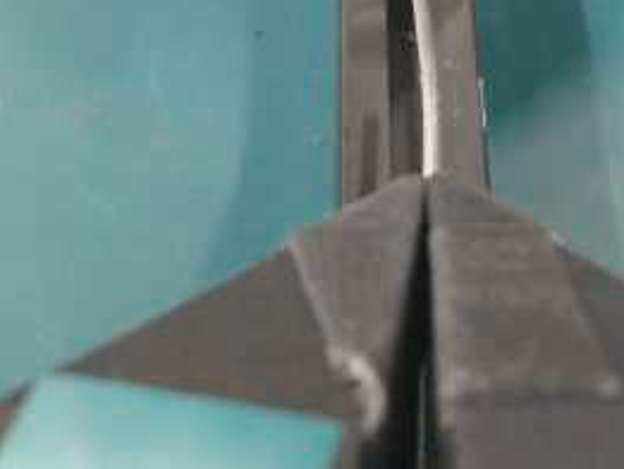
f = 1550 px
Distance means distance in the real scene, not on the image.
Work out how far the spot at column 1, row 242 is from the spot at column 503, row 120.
8.6 cm
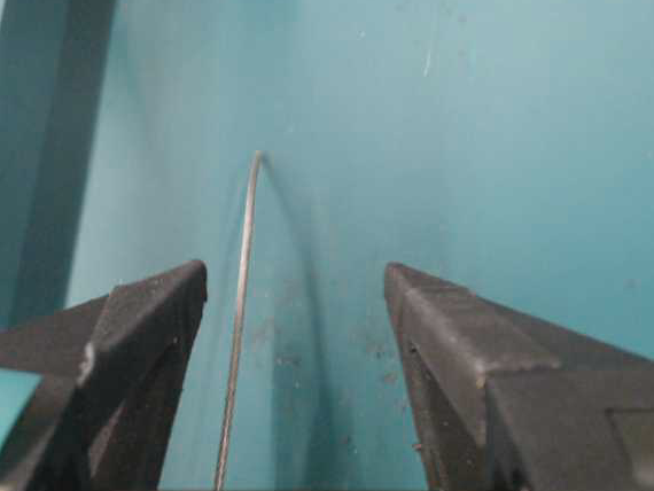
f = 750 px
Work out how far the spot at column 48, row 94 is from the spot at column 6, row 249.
4.8 cm
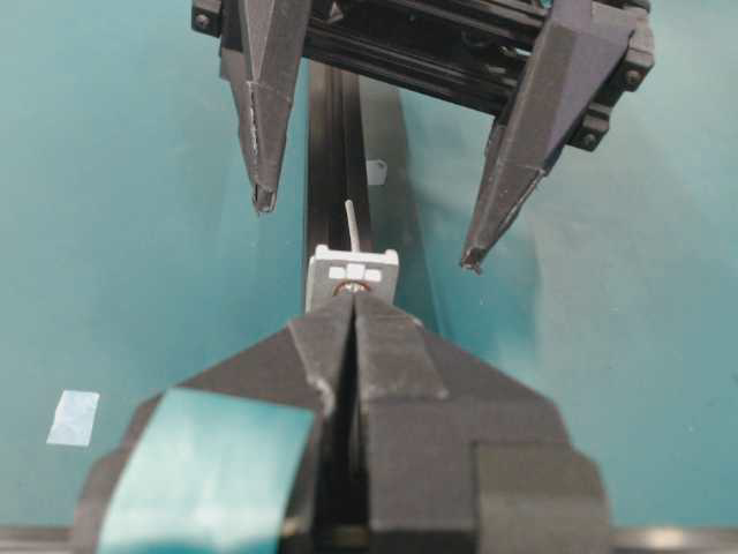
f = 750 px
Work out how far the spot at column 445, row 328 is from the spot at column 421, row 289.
1.9 cm
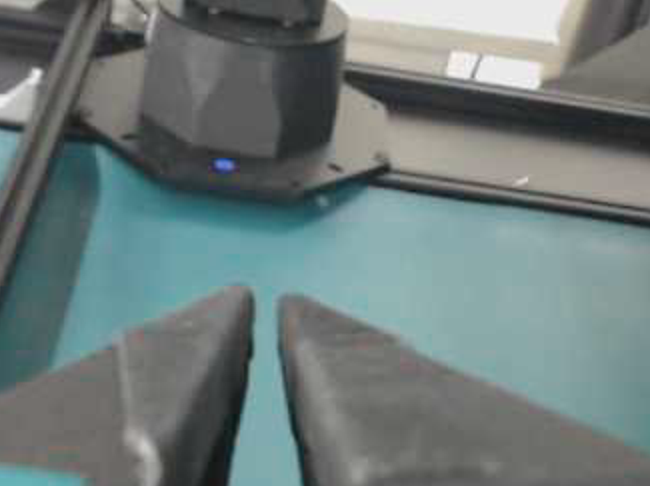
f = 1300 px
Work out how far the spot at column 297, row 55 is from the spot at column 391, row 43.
41.2 cm
